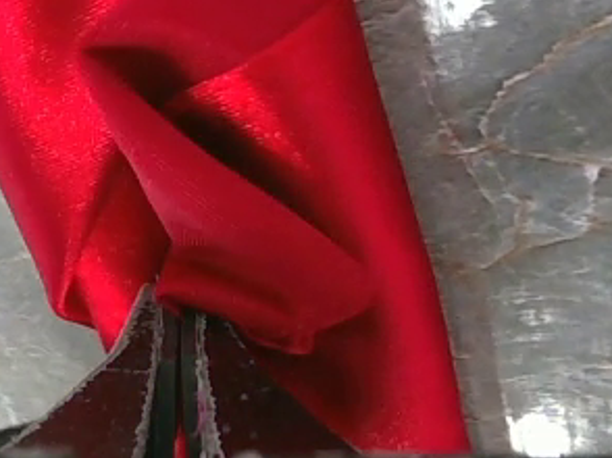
**Question:** At what distance from the camera does the spot at pixel <436, 53> appear? Answer in a sentence.
**Answer:** The distance between the lens and the spot at pixel <436, 53> is 11.3 centimetres.

**Question:** Distance of the spot at pixel <440, 105> from the lens? Answer in a sentence.
**Answer:** The photo places the spot at pixel <440, 105> at a depth of 11.7 centimetres.

**Question:** So how far away from us is the spot at pixel <467, 155> in this picture? Answer in a sentence.
**Answer:** The spot at pixel <467, 155> lies at roughly 11.8 centimetres from the camera.

